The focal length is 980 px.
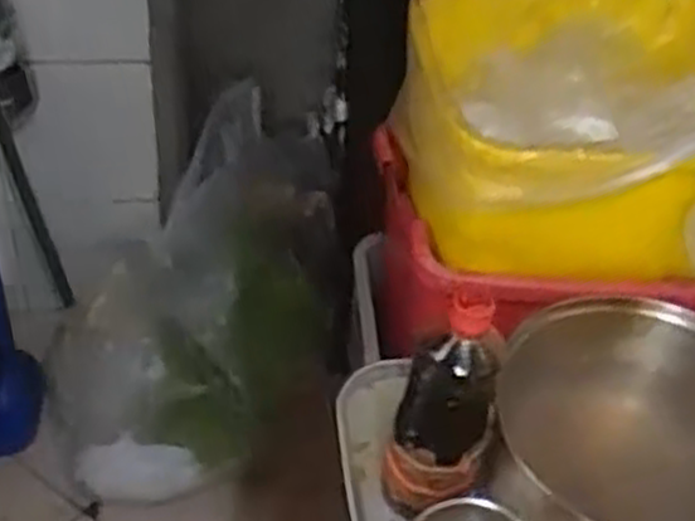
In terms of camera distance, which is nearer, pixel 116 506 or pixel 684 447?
pixel 684 447

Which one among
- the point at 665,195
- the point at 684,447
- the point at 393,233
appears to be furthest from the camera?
the point at 393,233

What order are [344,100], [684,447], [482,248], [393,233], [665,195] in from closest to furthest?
1. [684,447]
2. [665,195]
3. [482,248]
4. [393,233]
5. [344,100]

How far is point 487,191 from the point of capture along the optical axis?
39.92 inches

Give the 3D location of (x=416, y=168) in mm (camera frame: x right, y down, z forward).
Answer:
(83, -112, 1191)

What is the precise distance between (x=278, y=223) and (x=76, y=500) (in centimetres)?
58.7

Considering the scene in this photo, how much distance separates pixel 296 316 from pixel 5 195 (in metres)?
0.551

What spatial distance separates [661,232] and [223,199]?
839 mm

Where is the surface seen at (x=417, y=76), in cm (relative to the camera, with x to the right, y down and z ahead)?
(8.1, -21.5, 114.3)

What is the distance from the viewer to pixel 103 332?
1647mm

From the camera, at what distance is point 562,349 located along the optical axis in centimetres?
98.6

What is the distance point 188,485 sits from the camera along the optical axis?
5.275 ft

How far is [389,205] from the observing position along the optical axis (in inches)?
52.04

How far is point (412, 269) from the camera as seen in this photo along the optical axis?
1.143m

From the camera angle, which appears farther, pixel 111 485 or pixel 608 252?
pixel 111 485

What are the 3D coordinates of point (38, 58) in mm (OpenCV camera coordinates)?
(-504, -329, 1598)

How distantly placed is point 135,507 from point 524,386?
2.882 ft

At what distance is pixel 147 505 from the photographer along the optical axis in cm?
162.7

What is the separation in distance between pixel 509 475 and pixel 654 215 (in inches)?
13.31

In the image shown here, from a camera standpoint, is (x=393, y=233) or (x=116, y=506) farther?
(x=116, y=506)

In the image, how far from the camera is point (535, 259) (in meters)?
1.111

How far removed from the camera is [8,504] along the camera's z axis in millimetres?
1664

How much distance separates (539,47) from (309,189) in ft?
2.101
